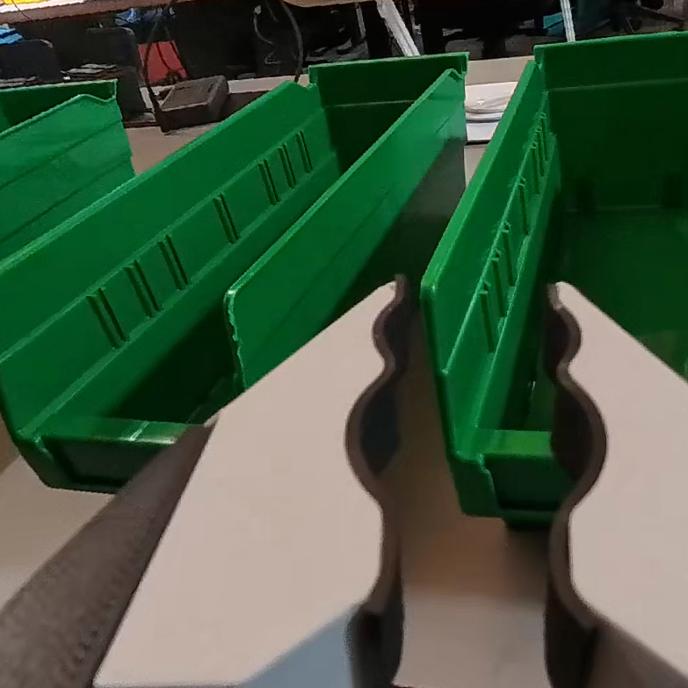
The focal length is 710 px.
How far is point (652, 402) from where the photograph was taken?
9.2cm

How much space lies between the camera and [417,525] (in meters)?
0.260

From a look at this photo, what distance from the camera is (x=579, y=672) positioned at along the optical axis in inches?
2.81

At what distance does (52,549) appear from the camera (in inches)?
11.87

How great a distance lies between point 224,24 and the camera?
222.3 cm

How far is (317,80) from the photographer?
1.508ft

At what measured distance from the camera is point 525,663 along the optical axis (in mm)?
203
